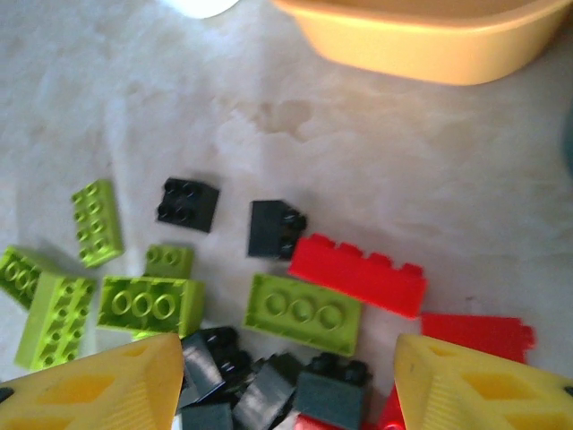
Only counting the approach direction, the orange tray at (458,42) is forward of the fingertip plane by 96 millimetres.
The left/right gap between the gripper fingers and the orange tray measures 73 millimetres to the right.
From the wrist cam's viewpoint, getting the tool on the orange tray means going up.
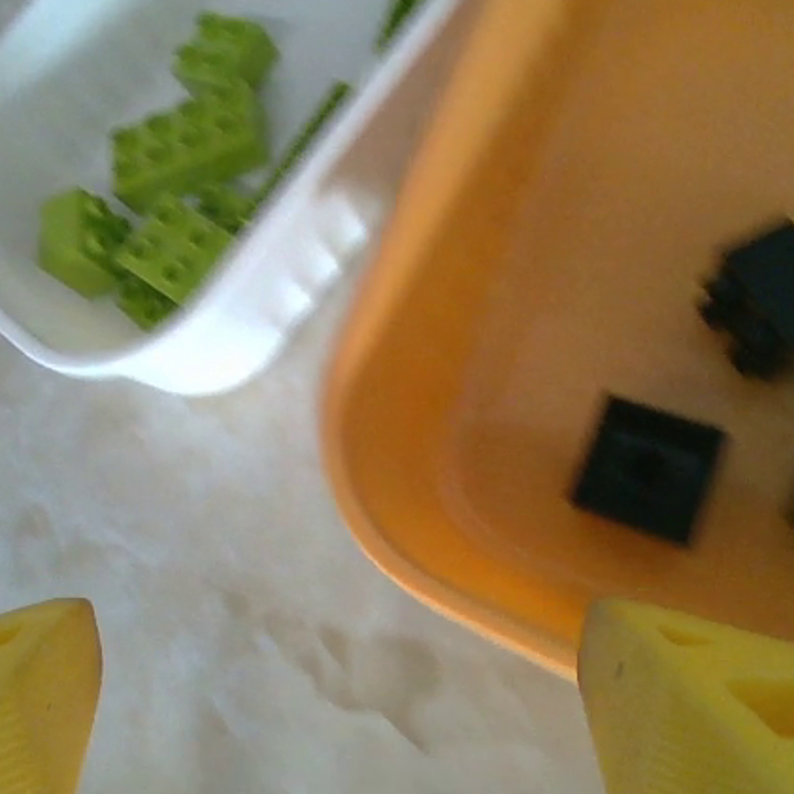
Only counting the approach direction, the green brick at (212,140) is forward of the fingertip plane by 228 millimetres.
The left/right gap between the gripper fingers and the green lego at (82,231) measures 97 millimetres to the left.
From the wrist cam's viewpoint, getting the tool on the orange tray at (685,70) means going up.
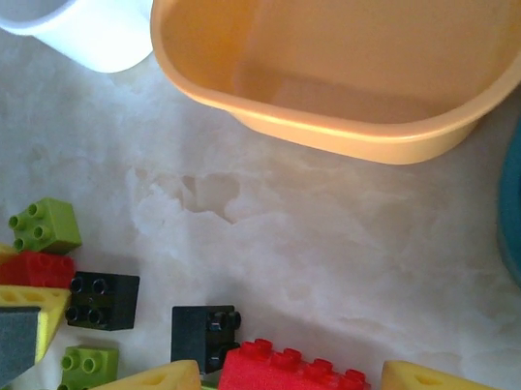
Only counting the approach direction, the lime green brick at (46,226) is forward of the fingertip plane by 145 millimetres.
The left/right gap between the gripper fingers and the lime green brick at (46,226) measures 150 millimetres to the left.
